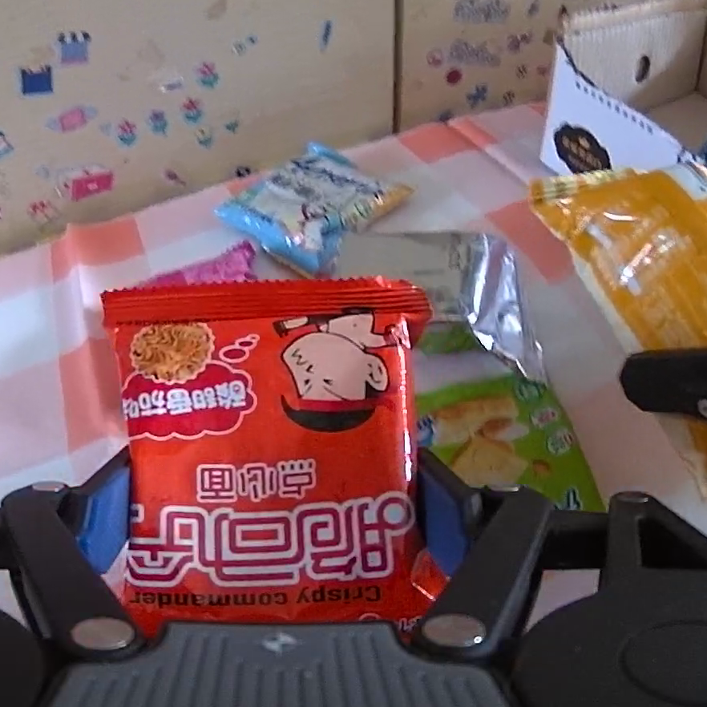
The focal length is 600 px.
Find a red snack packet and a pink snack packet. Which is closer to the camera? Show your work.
Red snack packet: at (269, 399), depth ≈ 13.7 cm
Pink snack packet: at (229, 261), depth ≈ 25.6 cm
Compare the depths: 13.7 < 25.6
Closer: red snack packet
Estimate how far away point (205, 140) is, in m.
0.32
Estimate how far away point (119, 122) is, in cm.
29.6
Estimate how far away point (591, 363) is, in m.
0.22
